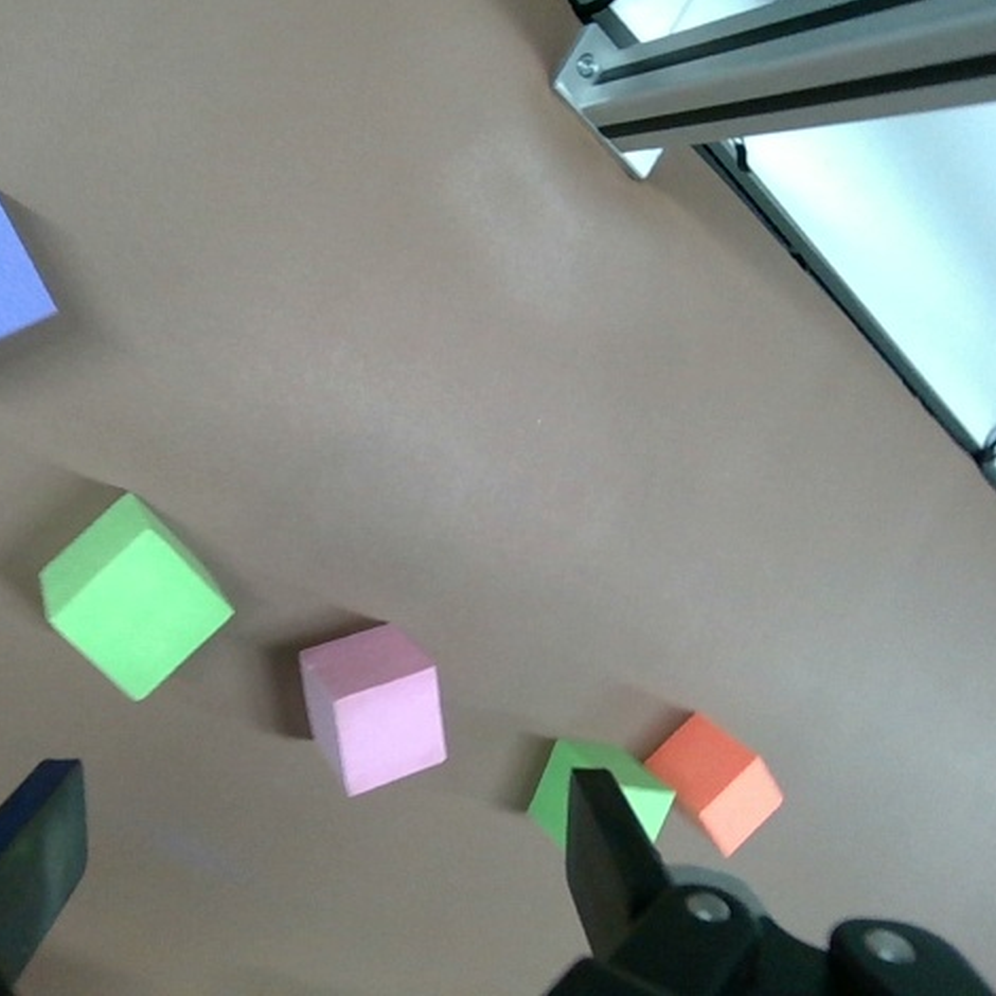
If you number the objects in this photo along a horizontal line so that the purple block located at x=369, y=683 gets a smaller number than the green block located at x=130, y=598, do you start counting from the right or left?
Right
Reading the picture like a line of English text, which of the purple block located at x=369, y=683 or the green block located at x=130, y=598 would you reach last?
The purple block
